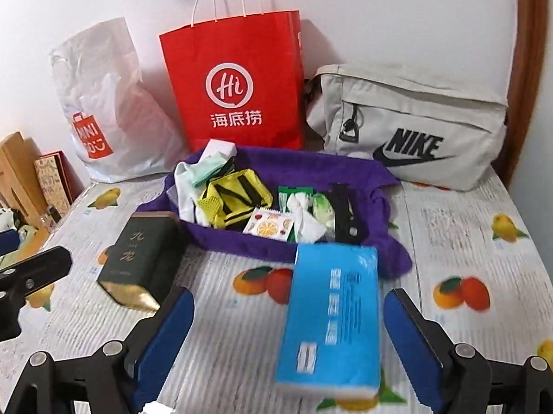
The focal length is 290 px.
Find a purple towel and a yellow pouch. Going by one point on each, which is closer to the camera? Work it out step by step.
Purple towel: pixel (276, 166), depth ≈ 50.9 cm
Yellow pouch: pixel (230, 198), depth ≈ 40.8 cm
Compare the depths: 40.8 < 50.9
Closer: yellow pouch
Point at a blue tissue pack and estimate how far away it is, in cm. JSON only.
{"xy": [330, 348], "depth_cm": 21.9}
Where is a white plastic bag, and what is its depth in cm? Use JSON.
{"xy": [124, 137], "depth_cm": 44.2}
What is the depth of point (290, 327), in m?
0.239
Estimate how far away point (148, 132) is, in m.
0.476
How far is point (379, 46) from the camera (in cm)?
47.7
